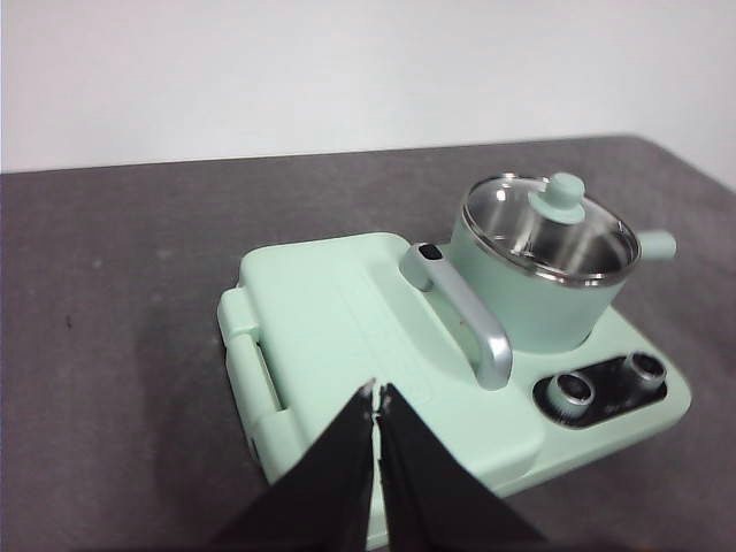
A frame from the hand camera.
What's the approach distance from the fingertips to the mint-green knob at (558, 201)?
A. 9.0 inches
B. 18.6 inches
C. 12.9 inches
C.
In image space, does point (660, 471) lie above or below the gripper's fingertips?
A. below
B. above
A.
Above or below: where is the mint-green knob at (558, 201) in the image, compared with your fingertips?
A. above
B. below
A.
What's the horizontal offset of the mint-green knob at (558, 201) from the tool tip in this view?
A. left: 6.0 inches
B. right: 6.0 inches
B.
